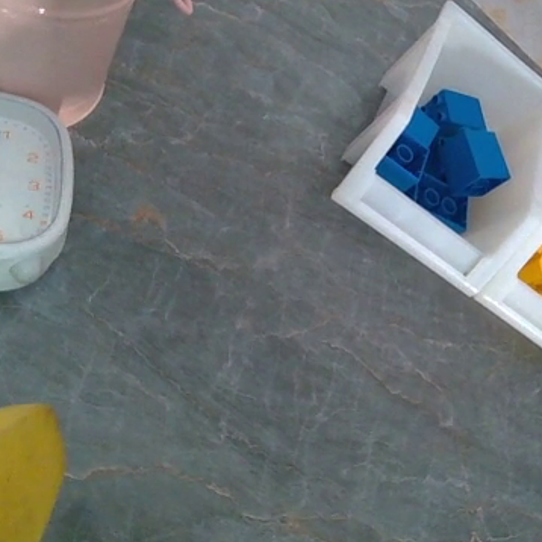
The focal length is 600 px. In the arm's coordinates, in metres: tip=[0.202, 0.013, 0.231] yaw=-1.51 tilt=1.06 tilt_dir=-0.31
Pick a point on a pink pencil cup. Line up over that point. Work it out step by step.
Pink pencil cup: at (9, 29)
Spot straight below the gripper: (78, 497)
Error right in the picture ≈ -0.078 m
Error up in the picture ≈ 0.173 m
Picture right, in the arm's axes = (cos(yaw), sin(yaw)) = (cos(-1.51), sin(-1.51)) = (0.061, -0.998)
Picture up, in the arm's axes = (-sin(yaw), cos(yaw)) = (0.998, 0.061)
Move = error right × picture right + error up × picture up = -0.078 × (0.061, -0.998) + 0.173 × (0.998, 0.061) = (0.168, 0.088) m
New position = tip + move = (0.202, 0.013) + (0.168, 0.088) = (0.370, 0.101) m
Length of the move = √(0.168² + 0.088²) = 0.190 m
Lined up before moving (within 0.02 m)? 0.190 ≥ 0.02, so no
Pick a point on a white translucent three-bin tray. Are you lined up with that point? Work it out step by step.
White translucent three-bin tray: at (539, 171)
Spot straight below the gripper: (78, 497)
Error right in the picture ≈ 0.247 m
Error up in the picture ≈ 0.209 m
Picture right, in the arm's axes = (cos(yaw), sin(yaw)) = (cos(-1.51), sin(-1.51)) = (0.061, -0.998)
Picture up, in the arm's axes = (-sin(yaw), cos(yaw)) = (0.998, 0.061)
Move = error right × picture right + error up × picture up = 0.247 × (0.061, -0.998) + 0.209 × (0.998, 0.061) = (0.224, -0.234) m
New position = tip + move = (0.202, 0.013) + (0.224, -0.234) = (0.426, -0.221) m
Length of the move = √(0.224² + (-0.234)²) = 0.324 m
Lined up (within 0.02 m)? 0.324 ≥ 0.02, so no
